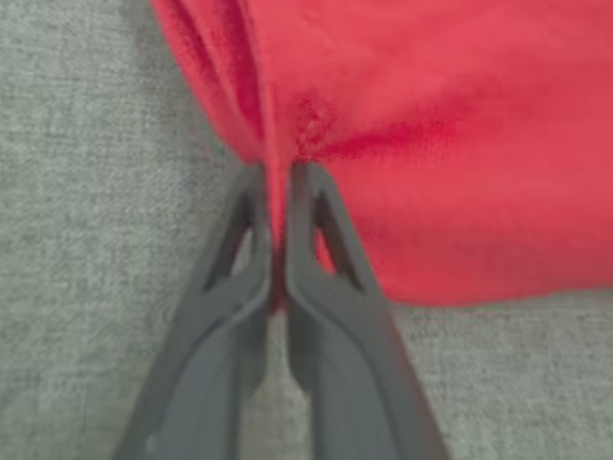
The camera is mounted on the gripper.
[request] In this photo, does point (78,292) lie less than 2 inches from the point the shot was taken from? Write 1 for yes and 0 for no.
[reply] 0
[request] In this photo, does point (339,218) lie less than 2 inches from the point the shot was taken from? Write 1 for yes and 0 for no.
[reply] 0
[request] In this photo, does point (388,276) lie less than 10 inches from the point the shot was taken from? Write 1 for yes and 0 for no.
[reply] 1
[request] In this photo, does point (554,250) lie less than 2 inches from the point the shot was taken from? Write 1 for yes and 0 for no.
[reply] 0
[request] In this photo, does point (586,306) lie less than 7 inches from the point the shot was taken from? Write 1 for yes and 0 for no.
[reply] 1
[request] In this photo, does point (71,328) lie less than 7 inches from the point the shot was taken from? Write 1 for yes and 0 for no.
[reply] 1
